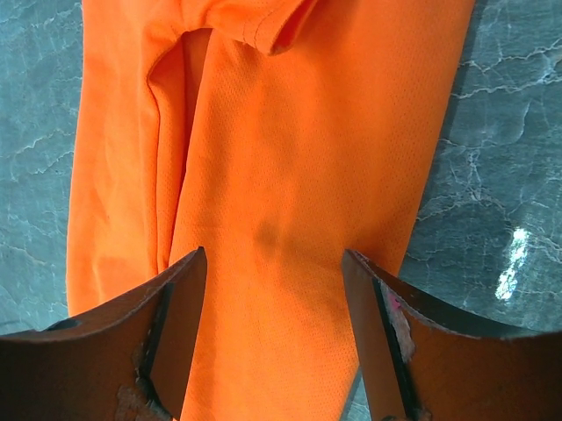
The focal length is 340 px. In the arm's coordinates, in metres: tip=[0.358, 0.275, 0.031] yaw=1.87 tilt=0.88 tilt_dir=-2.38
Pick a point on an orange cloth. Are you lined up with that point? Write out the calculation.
Orange cloth: pixel (262, 132)
Spot straight below the gripper: (285, 254)
Gap right in the image ≈ -0.010 m
Gap up in the image ≈ 0.055 m
Image right, in the arm's axes = (cos(yaw), sin(yaw)) = (cos(1.87), sin(1.87)) = (-0.295, 0.956)
Image up, in the arm's axes = (-sin(yaw), cos(yaw)) = (-0.956, -0.295)
Move = gap right × image right + gap up × image up = -0.010 × (-0.295, 0.956) + 0.055 × (-0.956, -0.295) = (-0.050, -0.026) m
Goal = tip + move = (0.358, 0.275) + (-0.050, -0.026) = (0.308, 0.249) m
Length of the move = √((-0.050)² + (-0.026)²) = 0.056 m
Lined up (within 0.02 m)? 0.056 ≥ 0.02, so no
